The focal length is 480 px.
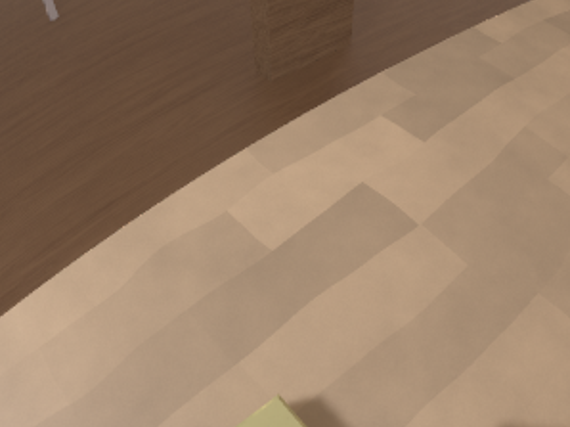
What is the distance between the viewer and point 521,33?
0.330m

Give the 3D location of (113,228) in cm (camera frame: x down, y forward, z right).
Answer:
(2.9, 103.2, -38.3)

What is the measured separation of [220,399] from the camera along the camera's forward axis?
172 millimetres

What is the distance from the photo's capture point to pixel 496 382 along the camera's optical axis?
0.558ft

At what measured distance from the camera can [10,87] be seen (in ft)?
4.676

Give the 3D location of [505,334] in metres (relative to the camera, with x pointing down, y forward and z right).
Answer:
(0.050, 0.183, 0.093)

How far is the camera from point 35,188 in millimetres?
1125

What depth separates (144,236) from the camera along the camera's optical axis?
0.725 feet

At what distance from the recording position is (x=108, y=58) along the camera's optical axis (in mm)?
1462

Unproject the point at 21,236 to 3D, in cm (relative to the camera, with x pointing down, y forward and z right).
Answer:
(4.1, 103.4, -62.9)

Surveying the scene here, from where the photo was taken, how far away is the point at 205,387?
175mm

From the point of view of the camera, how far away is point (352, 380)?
0.175m
